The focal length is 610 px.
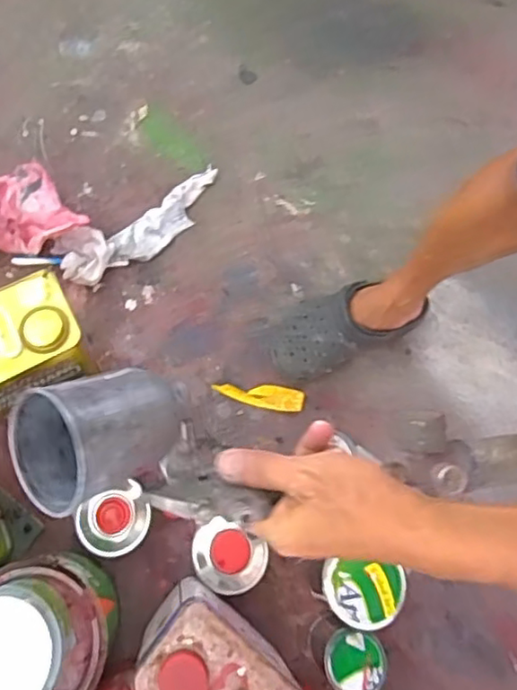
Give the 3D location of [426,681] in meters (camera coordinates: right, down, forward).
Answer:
(0.227, 0.450, 0.925)

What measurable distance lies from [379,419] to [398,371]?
0.085 m

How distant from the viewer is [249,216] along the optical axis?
105.3 cm

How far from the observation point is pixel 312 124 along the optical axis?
3.638 ft

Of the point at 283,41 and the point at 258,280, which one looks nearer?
the point at 258,280

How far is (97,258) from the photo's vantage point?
3.118ft

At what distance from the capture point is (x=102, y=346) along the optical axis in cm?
96.9

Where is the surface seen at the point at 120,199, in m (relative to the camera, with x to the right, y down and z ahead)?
(-0.242, -0.258, 1.029)

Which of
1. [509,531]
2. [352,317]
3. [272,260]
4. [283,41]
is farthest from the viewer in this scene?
[283,41]

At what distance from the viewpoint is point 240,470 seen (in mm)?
439

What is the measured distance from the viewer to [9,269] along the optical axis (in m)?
0.980

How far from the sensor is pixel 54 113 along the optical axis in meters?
1.057

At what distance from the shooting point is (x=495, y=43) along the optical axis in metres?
1.217

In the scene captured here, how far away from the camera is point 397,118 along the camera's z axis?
1139mm

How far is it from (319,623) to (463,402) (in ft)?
1.306

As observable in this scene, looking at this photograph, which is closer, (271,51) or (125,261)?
(125,261)

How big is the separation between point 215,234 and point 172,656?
630mm

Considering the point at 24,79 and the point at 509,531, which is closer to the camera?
the point at 509,531

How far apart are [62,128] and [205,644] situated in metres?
0.852

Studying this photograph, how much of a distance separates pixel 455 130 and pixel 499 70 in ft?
0.606

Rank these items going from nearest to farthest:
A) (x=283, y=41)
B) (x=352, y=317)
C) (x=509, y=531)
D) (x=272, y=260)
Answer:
(x=509, y=531), (x=352, y=317), (x=272, y=260), (x=283, y=41)

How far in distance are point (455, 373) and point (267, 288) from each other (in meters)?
0.338

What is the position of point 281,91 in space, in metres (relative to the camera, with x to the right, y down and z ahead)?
(0.045, -0.494, 1.124)
